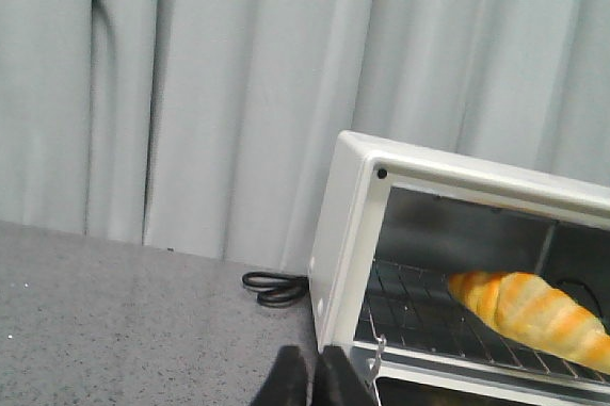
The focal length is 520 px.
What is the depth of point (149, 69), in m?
0.640
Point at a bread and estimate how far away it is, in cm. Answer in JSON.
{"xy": [517, 304], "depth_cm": 43.3}
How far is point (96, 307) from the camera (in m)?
0.502
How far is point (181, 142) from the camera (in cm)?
66.2
